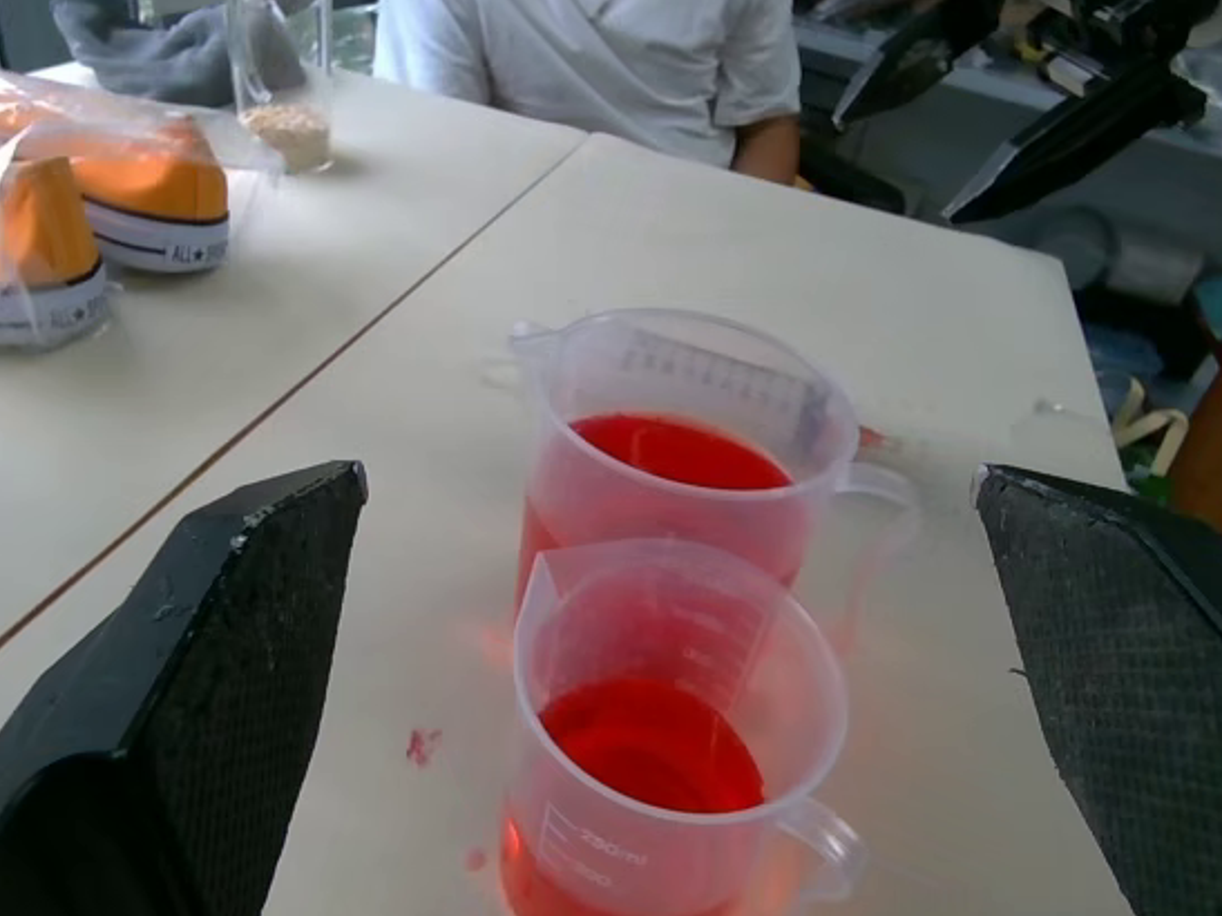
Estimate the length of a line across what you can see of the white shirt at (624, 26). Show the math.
Physical size: about 43.0 cm
Edges: (380, 26), (789, 26)
Apparent size = 789 - 380 = 409 px
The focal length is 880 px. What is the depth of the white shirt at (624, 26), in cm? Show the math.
Distance = focal length * physical size / apparent size = 880 * 43.0 / 409 = 92.5 cm
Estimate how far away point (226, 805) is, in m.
0.066
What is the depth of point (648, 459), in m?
0.289
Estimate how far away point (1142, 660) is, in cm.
7.0
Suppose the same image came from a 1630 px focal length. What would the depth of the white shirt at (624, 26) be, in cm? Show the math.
Distance = focal length * physical size / apparent size = 1630 * 43.0 / 409 = 171.4 cm
